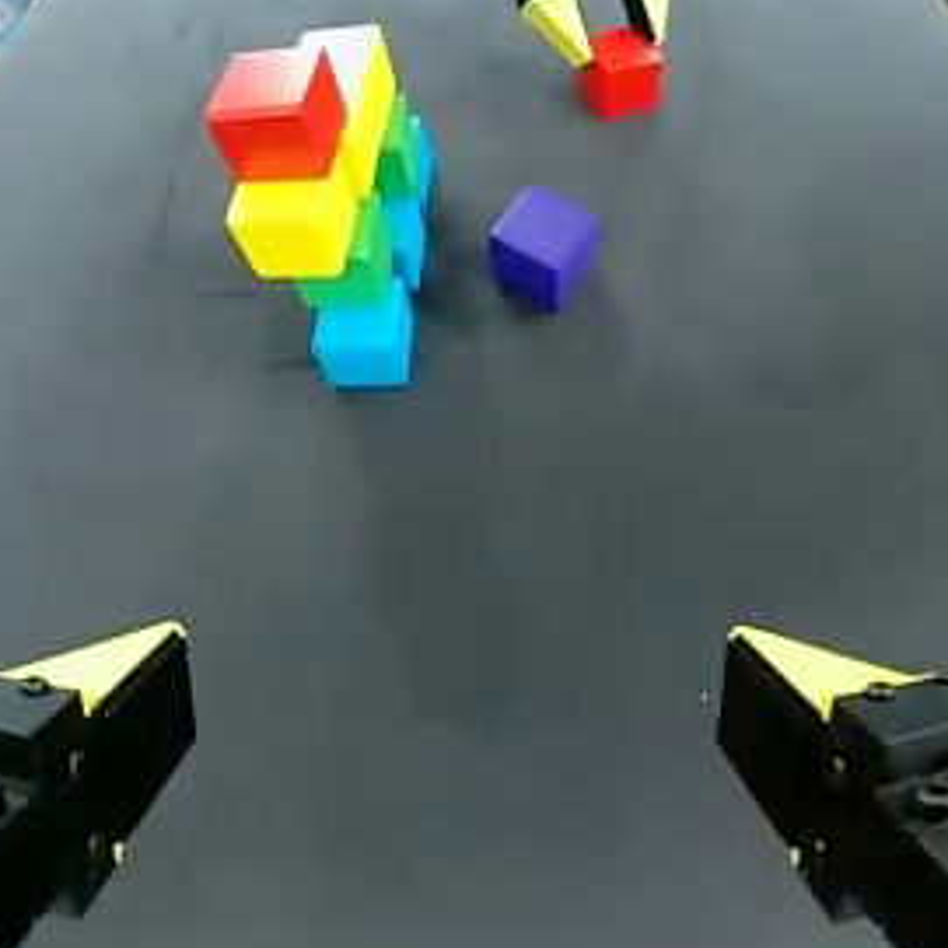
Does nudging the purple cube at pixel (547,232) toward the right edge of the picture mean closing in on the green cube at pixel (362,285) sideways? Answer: no
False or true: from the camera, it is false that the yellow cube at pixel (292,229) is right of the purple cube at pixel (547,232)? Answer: true
